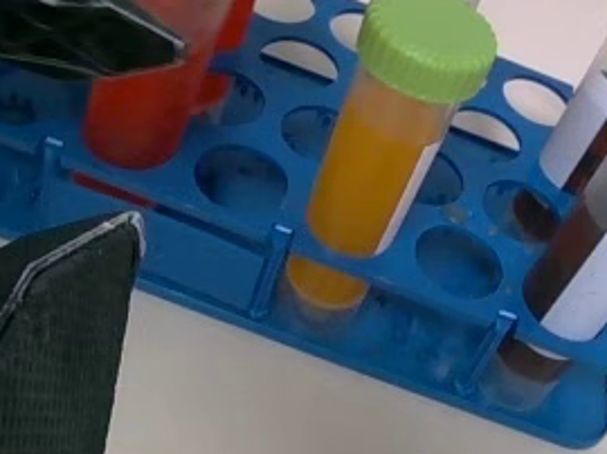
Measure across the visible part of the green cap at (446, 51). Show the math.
Real span ≈ 3.3 cm
Edge pixels: (365, 19), (491, 69)
Apparent span = sqrt((491 - 365)^2 + (69 - 19)^2) = 136 px
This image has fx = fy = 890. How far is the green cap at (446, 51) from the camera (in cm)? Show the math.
Depth = focal length * real span / apparent span = 890 * 3.3 / 136 = 21.6 cm
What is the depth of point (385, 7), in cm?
21.9
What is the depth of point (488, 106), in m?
0.333
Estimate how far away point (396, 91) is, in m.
0.218
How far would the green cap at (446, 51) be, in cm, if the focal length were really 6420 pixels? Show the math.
Depth = focal length * real span / apparent span = 6420 * 3.3 / 136 = 155.8 cm
